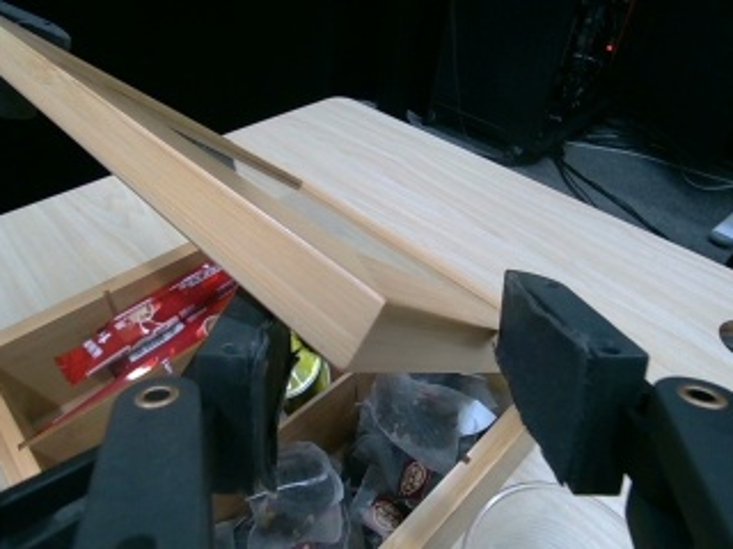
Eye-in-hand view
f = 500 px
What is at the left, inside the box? They are red packets with white markings.
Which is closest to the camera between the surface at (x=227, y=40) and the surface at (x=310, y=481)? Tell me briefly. Looks like the surface at (x=310, y=481).
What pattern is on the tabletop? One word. Woodgrain
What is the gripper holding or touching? The gripper's right finger seems to be touching the corner of a raised wooden lid.
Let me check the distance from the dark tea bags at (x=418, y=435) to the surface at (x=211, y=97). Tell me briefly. 1086 millimeters or so.
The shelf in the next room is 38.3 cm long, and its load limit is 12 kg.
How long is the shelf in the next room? The shelf in the next room is 38.3 cm long.
